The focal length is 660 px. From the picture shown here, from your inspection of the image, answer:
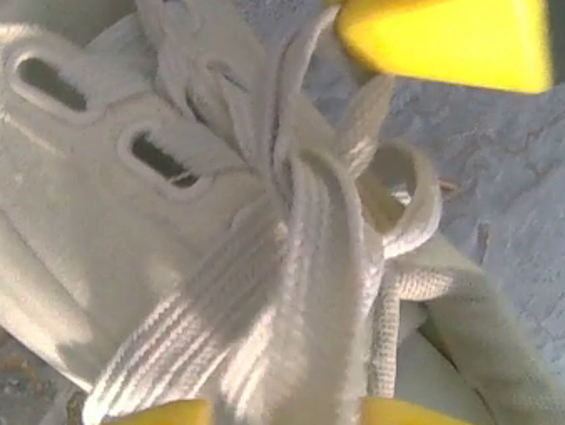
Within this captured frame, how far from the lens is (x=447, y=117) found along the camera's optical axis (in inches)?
10.53

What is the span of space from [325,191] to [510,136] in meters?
0.195

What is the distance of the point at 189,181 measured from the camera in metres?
0.139

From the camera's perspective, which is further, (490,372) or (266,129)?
(490,372)

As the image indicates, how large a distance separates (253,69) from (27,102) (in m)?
0.051

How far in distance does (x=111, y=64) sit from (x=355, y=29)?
5.8 cm

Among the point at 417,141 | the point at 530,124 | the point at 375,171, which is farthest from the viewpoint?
the point at 530,124

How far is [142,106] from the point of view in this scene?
0.473 feet

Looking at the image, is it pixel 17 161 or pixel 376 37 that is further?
pixel 17 161

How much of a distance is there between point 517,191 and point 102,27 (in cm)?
19.2

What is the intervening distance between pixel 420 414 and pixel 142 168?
0.081 m

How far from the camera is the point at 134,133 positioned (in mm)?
142

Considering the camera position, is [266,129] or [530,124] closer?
[266,129]

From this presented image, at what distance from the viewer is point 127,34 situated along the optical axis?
149mm

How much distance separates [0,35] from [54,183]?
35 millimetres

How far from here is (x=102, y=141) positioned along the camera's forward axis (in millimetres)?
142

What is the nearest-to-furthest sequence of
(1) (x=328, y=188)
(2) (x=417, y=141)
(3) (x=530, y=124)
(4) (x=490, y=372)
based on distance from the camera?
(1) (x=328, y=188) < (4) (x=490, y=372) < (2) (x=417, y=141) < (3) (x=530, y=124)

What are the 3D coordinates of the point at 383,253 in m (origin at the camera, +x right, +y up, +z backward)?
(0.019, -0.008, -0.126)

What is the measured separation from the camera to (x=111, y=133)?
14.2 centimetres

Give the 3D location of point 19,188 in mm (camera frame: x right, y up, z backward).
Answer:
(-58, 5, -143)

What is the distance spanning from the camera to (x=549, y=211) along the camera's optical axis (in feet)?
0.927

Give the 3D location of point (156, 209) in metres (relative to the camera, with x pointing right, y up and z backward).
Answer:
(-0.027, 0.001, -0.140)

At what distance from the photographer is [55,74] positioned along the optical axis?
0.473 ft
